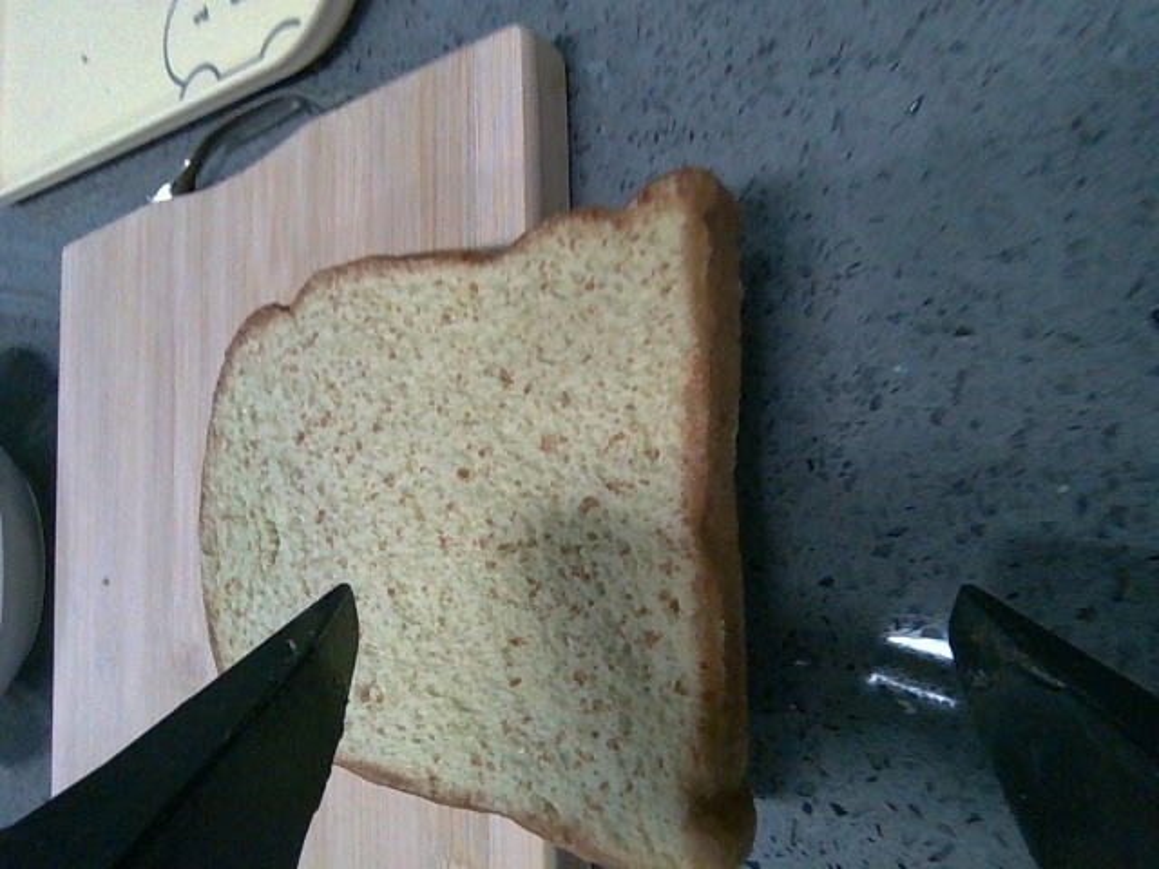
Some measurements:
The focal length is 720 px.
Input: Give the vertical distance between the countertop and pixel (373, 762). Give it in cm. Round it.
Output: about 3 cm
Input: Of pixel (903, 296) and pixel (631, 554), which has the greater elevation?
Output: pixel (631, 554)
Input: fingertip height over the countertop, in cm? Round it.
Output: about 4 cm
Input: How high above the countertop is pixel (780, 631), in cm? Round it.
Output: about 0 cm
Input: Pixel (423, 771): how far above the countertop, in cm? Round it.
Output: about 3 cm
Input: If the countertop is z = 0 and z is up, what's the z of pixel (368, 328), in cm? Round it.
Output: about 3 cm
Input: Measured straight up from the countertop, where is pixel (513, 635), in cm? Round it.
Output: about 3 cm
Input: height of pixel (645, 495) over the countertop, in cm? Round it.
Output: about 3 cm
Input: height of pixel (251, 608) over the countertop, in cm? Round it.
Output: about 3 cm
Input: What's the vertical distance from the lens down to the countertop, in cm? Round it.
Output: about 13 cm
